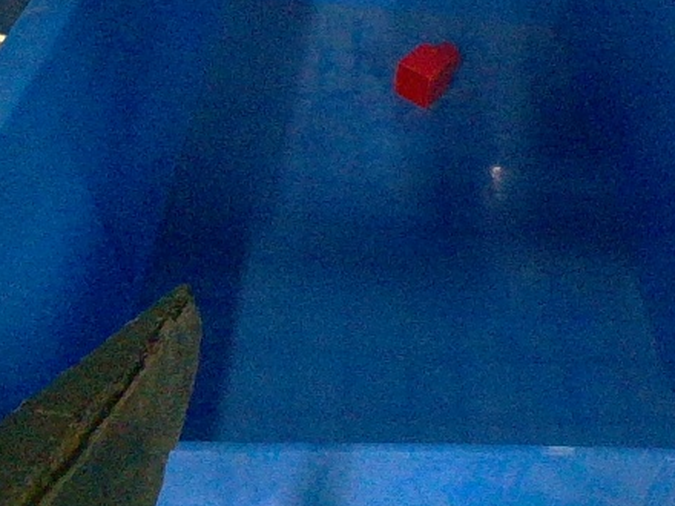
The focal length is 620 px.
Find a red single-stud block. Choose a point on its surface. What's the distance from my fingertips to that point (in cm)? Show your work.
Where the fingertips would meet: pixel (453, 310), depth ≈ 10.1 cm
Red single-stud block: pixel (425, 72), depth ≈ 48.0 cm
Ahead = object depth − fingertip depth = 48.0 − 10.1 = 37.9 cm
Right of the fingertips ≈ 1.2 cm
Down from the fingertips ≈ -10.0 cm
Distance = √(ahead² + right² + down²) = √(37.9² + 1.2² + (-10.0)²) = 39.2 cm
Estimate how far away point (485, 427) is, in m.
0.332
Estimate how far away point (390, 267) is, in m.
0.394
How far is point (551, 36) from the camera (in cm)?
59.6
